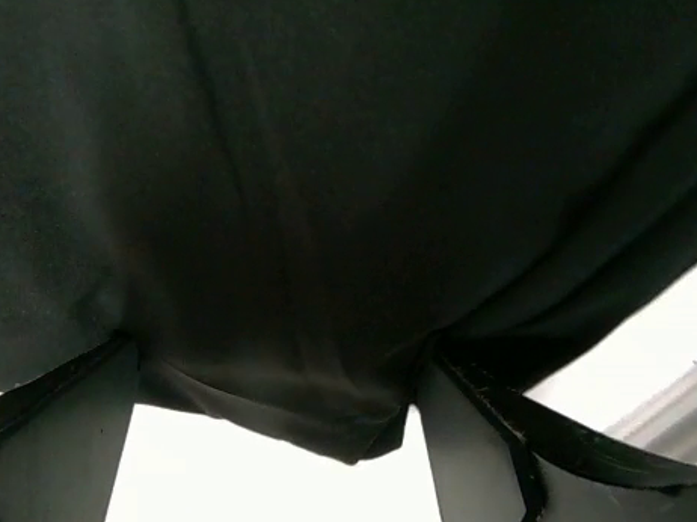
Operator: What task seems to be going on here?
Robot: Gripping and handling fabric
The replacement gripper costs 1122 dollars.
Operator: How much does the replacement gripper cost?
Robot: The replacement gripper costs 1122 dollars.
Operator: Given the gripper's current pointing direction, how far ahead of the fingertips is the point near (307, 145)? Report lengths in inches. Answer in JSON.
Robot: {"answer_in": 0.4}
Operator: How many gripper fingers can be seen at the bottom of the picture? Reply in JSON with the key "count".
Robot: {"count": 2}
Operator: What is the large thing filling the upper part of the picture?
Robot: Dark cloth
